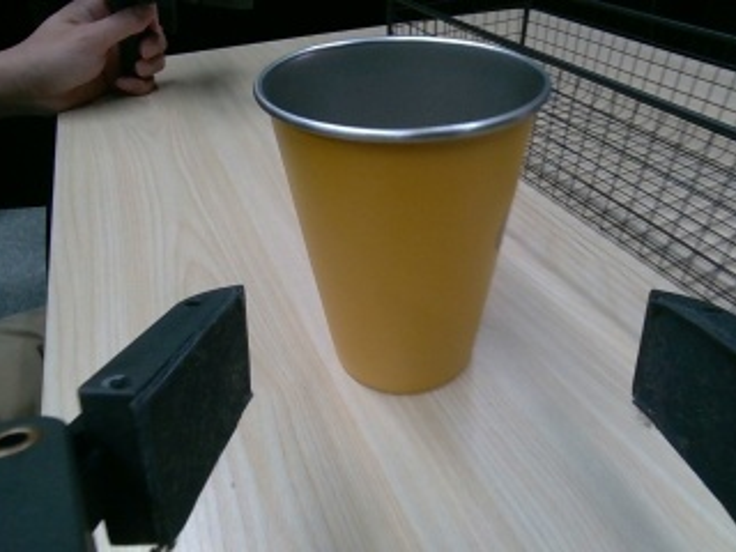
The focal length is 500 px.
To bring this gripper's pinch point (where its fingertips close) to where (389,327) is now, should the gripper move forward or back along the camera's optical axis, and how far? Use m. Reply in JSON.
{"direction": "forward", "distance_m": 0.055}

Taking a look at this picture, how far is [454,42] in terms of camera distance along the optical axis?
17.4 cm

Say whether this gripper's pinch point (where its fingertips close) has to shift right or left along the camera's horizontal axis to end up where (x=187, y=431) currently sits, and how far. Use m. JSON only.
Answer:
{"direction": "left", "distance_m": 0.042}

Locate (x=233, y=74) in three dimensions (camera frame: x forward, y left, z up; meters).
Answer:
(0.505, 0.134, 0.201)

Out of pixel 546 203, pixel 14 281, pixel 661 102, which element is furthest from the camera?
pixel 14 281

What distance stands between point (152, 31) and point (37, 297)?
1105mm

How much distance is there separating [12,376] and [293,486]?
272 millimetres

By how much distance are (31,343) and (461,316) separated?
1.062ft

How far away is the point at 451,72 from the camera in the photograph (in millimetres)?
178

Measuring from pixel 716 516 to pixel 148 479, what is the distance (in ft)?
0.560

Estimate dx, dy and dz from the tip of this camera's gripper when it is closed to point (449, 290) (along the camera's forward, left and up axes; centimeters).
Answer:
(4.6, -1.2, 0.2)

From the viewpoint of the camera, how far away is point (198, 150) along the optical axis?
1.217ft

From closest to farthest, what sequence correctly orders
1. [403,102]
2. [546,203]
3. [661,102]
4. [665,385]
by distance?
[665,385] < [403,102] < [661,102] < [546,203]

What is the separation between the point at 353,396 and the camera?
0.641 feet

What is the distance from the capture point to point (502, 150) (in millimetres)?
128

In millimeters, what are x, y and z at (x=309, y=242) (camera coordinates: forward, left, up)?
(163, 19, 11)

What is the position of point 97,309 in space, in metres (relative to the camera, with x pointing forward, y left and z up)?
(0.242, 0.127, -0.016)

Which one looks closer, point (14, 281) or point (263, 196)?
point (263, 196)

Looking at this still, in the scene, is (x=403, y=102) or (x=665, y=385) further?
(x=403, y=102)

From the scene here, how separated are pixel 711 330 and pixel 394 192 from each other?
76 millimetres

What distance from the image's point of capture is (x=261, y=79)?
0.485 feet

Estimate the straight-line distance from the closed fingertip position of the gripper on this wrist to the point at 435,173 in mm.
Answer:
34

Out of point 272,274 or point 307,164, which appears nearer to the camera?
point 307,164

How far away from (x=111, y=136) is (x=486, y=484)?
0.374m

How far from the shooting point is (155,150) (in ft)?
1.224

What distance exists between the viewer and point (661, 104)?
21.0 centimetres

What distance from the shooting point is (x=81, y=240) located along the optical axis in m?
0.287
